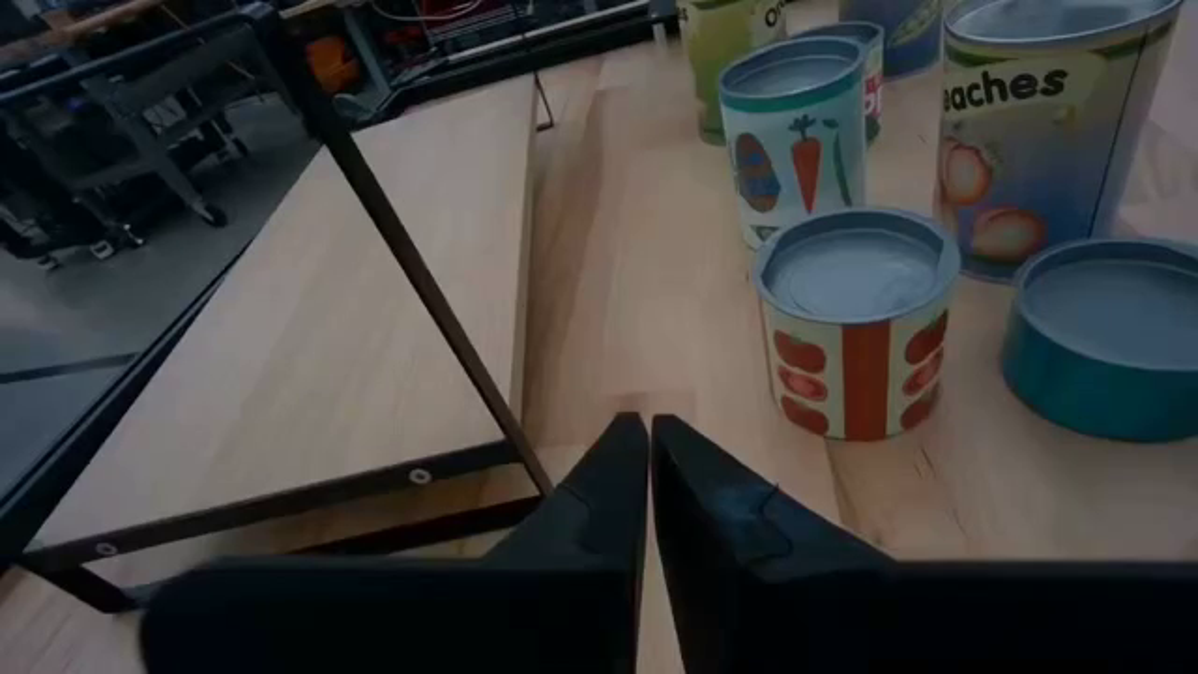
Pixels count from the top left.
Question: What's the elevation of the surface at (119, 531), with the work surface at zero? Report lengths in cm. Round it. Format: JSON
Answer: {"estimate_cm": 5}

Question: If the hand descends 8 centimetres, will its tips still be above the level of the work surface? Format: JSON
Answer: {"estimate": true}

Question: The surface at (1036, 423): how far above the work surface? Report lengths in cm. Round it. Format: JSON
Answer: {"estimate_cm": 0}

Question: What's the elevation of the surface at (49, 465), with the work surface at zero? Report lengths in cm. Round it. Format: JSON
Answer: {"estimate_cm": 2}

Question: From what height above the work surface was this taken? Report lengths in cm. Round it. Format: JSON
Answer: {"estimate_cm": 19}

